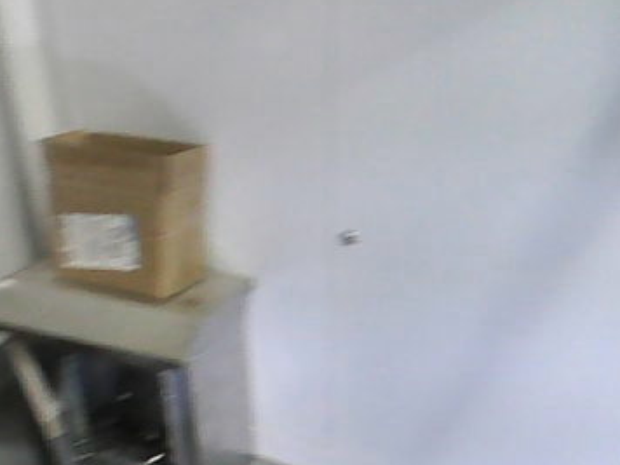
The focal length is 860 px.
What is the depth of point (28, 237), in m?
1.717
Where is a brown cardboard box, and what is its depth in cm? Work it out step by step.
Position in the image: (115, 176)
Edges: (124, 136), (124, 291)
Apparent size = 291 − 136 = 155 px
Physical size ≈ 25.0 cm
Distance from the camera = focal length × physical size / apparent size = 860 × 25.0 / 155 = 138.7 cm
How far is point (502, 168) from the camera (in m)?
1.051
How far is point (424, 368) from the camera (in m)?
1.279
